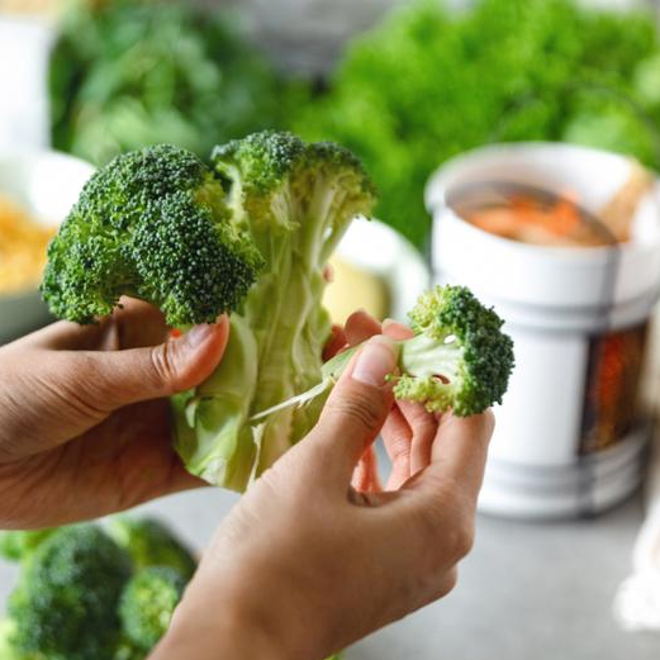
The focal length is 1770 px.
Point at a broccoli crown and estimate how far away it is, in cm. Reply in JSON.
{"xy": [151, 242], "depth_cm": 69.7}
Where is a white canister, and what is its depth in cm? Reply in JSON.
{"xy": [560, 326], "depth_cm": 98.7}
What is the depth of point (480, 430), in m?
0.690
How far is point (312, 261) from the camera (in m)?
0.780
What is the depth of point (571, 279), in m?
0.973
